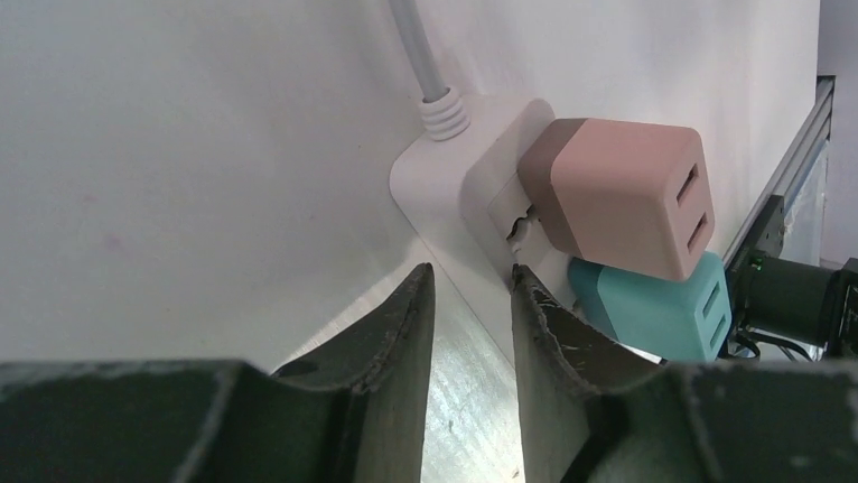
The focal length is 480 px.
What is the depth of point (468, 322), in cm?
18.5
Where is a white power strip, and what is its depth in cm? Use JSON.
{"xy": [456, 191], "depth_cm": 13.0}
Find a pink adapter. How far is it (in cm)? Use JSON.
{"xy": [612, 174], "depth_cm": 12.2}
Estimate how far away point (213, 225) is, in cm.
11.4
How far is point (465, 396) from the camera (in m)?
0.191
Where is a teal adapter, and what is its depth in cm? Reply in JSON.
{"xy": [668, 317], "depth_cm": 15.1}
